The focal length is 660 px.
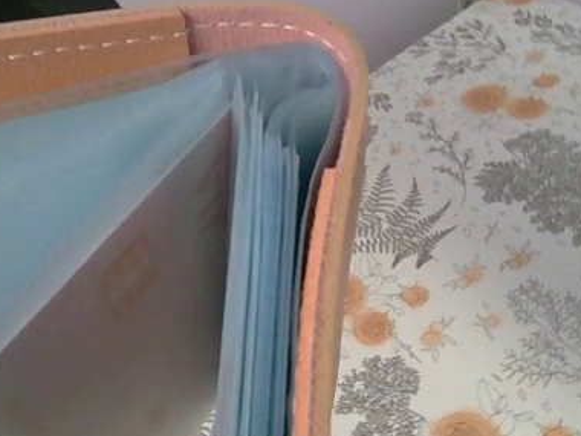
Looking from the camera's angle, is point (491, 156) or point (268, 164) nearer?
point (268, 164)

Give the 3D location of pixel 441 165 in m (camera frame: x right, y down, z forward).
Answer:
(0.127, -0.044, 0.565)

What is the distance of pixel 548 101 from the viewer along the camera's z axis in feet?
1.90

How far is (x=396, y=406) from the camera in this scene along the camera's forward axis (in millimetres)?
430

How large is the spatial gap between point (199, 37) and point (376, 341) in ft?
1.33

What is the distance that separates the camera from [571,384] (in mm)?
406

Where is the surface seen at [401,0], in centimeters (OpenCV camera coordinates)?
(11.7, -23.0, 71.0)

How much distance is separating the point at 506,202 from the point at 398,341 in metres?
0.14

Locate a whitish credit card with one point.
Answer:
[84, 361]

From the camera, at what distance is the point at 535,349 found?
429 millimetres

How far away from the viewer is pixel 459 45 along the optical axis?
0.67m

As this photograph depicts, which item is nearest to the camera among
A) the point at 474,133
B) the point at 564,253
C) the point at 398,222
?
the point at 564,253

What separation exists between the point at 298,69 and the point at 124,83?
0.075 ft

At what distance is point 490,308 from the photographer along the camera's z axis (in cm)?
45.8

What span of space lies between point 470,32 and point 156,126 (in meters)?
0.65

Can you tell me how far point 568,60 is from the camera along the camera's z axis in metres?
0.61

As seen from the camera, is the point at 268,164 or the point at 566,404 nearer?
the point at 268,164

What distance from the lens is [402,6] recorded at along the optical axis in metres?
0.72
